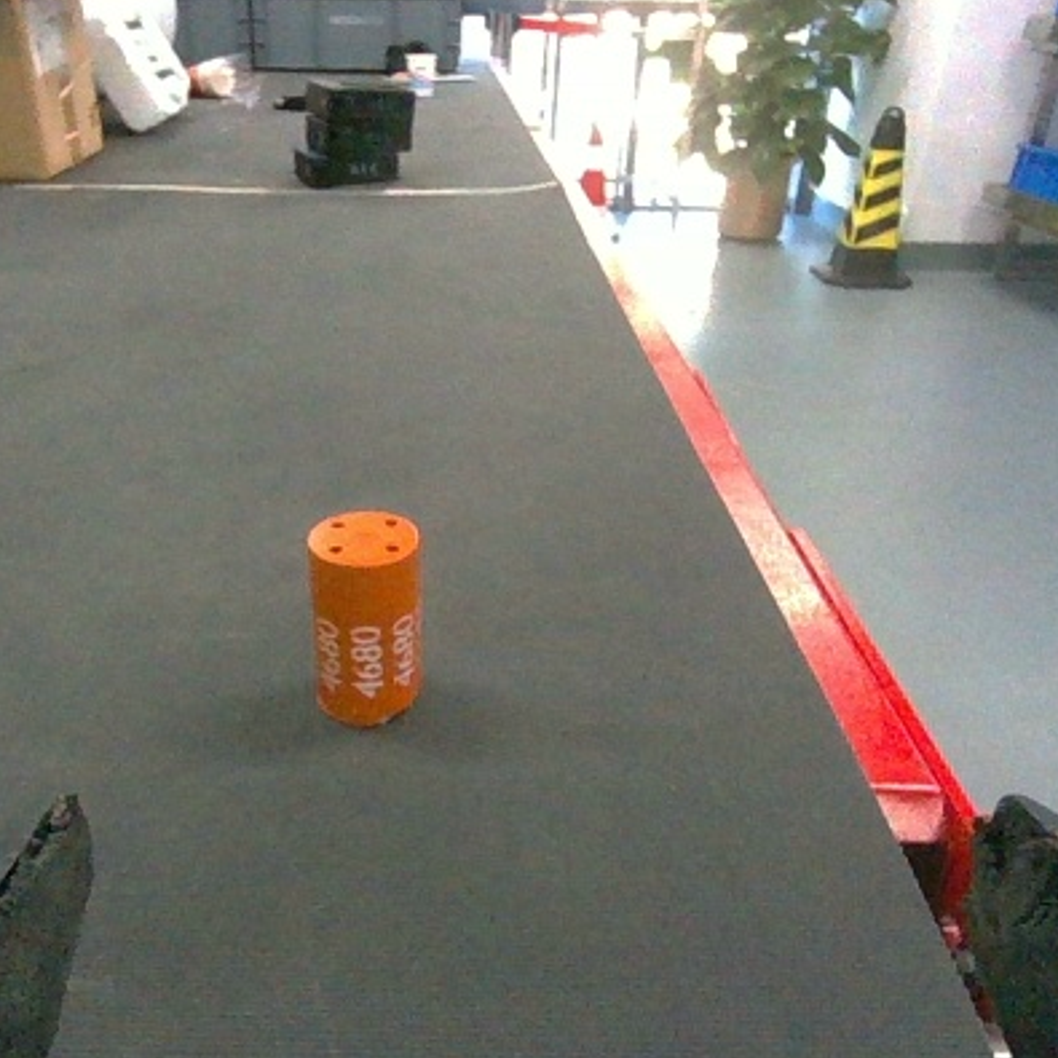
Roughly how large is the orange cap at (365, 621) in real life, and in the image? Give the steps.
Real span ≈ 8.9 cm
Opposite edges: (365, 510), (365, 727)
Span in pixels = 727 - 510 = 217 px
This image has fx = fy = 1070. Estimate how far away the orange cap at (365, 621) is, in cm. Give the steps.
Depth = focal length * real span / span in pixels = 1070 * 8.9 / 217 = 43.9 cm
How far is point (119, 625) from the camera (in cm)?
50.9
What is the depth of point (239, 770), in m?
0.42
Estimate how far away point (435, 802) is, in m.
0.41
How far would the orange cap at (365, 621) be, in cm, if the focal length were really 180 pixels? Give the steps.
Depth = focal length * real span / span in pixels = 180 * 8.9 / 217 = 7.4 cm
